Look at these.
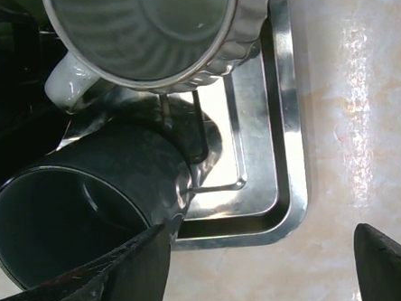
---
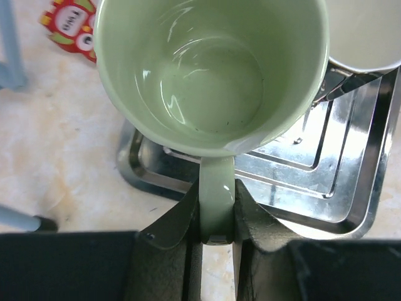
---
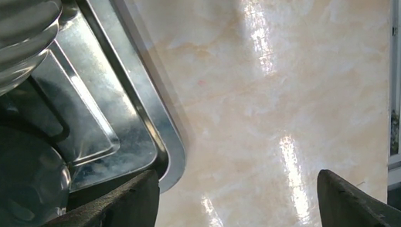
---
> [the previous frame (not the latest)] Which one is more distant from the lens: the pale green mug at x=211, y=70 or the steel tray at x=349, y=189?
That would be the steel tray.
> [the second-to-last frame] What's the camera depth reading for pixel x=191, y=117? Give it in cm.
It's 15.9 centimetres away.
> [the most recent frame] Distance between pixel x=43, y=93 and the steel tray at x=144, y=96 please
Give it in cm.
I get 6.0 centimetres.
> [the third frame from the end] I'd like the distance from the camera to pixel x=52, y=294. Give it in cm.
Roughly 8.5 centimetres from the viewpoint.
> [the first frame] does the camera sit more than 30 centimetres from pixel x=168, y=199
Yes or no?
no
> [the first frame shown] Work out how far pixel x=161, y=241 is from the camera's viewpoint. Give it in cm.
Pixel x=161, y=241 sits about 13.6 centimetres away.
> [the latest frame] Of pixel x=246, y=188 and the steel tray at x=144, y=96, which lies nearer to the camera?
I'd say the steel tray at x=144, y=96.
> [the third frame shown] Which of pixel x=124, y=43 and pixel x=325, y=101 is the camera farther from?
Pixel x=325, y=101 is farther.
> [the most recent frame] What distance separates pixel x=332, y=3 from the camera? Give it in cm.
It's 19.6 centimetres away.
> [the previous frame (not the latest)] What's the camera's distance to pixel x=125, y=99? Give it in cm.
The camera is 11.6 centimetres from pixel x=125, y=99.
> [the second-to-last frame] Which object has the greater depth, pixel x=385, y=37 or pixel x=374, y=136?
Probably pixel x=374, y=136.
